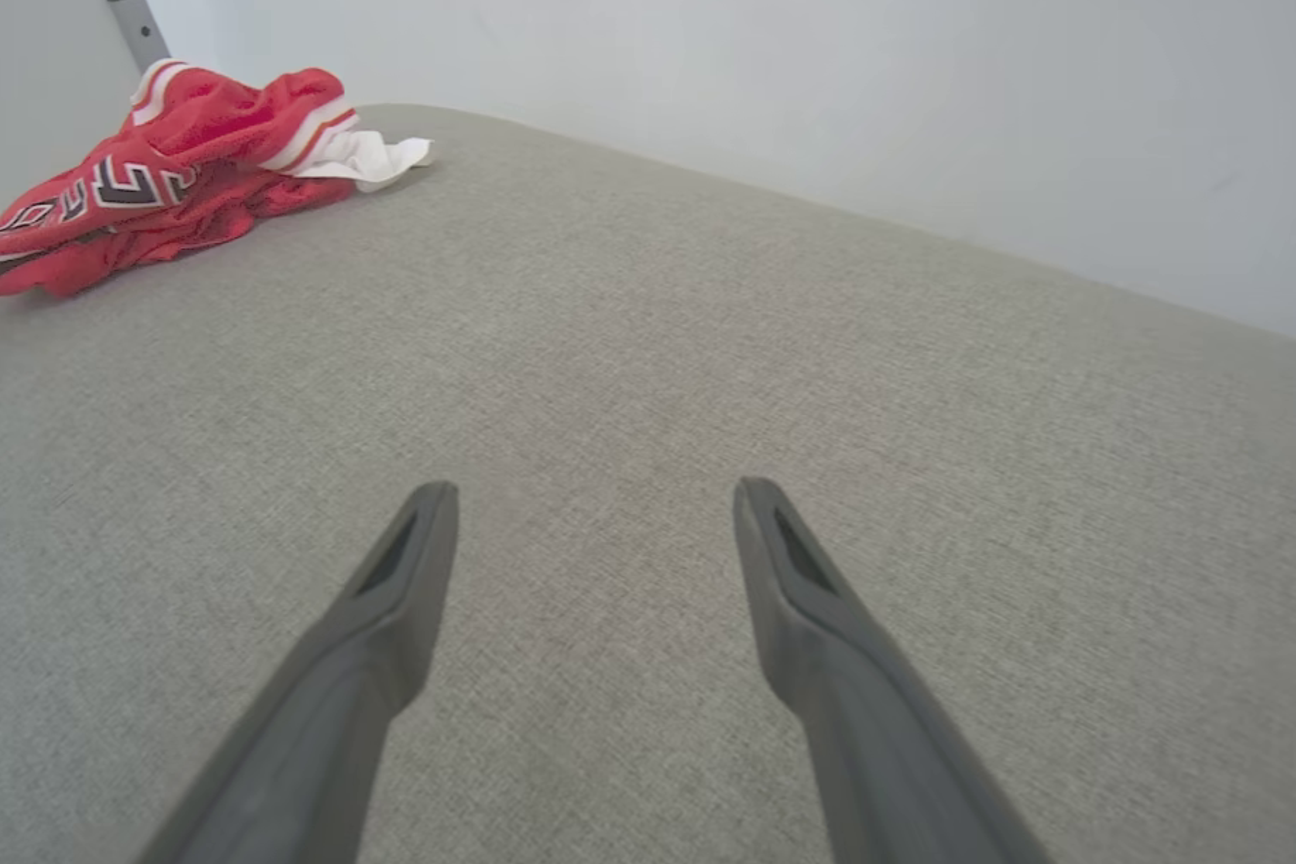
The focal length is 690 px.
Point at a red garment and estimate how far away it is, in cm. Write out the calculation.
Location: (172, 185)
Opposite edges: (2, 216), (345, 100)
Size in the image = sqrt((345 - 2)^2 + (216 - 100)^2) = 362 px
Physical size ≈ 18.9 cm
Distance = focal length * physical size / size in the image = 690 * 18.9 / 362 = 36.0 cm
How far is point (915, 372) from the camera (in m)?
0.248
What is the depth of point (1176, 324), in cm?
27.3
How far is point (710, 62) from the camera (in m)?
0.520
